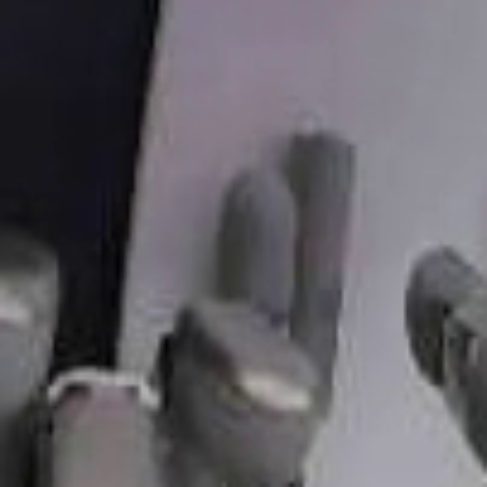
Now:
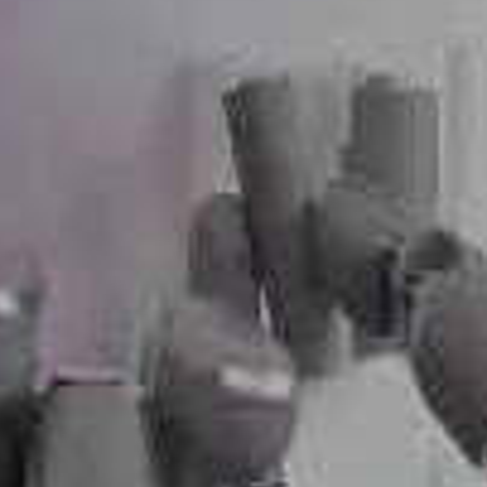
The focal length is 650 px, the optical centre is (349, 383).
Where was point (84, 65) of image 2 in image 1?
[450, 128]
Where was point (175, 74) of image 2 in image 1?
out of view
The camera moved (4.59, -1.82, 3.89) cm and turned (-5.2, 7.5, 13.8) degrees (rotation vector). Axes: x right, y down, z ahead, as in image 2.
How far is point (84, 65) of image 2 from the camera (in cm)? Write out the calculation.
Match in image 1: (450, 128)
Lens distortion: too large to triangulate
Depth by eye ~ 12.5 cm
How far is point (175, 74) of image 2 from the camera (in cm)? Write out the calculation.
Match in image 1: out of view, so can't triangulate
Depth by eye ~ 14.2 cm
